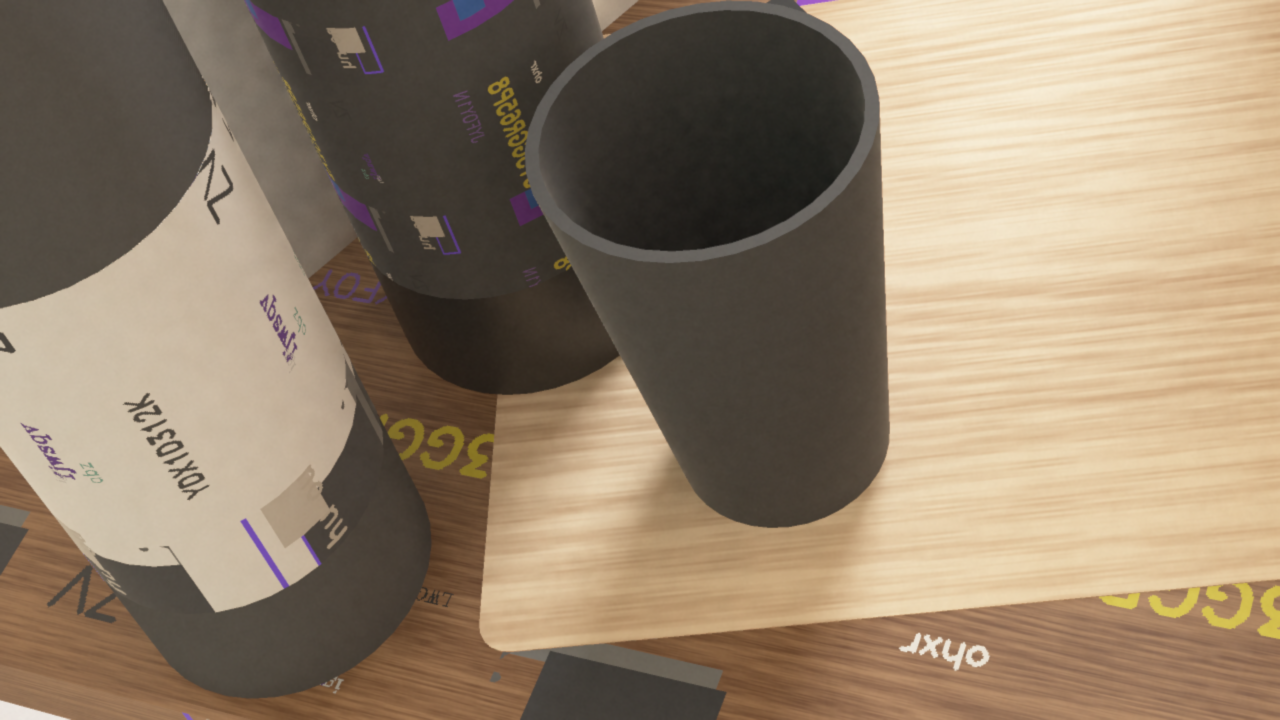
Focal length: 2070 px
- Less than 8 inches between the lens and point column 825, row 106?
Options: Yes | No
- No
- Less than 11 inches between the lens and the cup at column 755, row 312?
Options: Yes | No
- No
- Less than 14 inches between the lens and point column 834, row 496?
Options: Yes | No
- No
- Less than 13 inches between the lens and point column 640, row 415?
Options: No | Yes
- No
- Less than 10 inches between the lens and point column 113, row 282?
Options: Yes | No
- No
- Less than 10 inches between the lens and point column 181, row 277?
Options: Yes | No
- No
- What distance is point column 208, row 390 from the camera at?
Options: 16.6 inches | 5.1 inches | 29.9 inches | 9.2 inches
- 16.6 inches
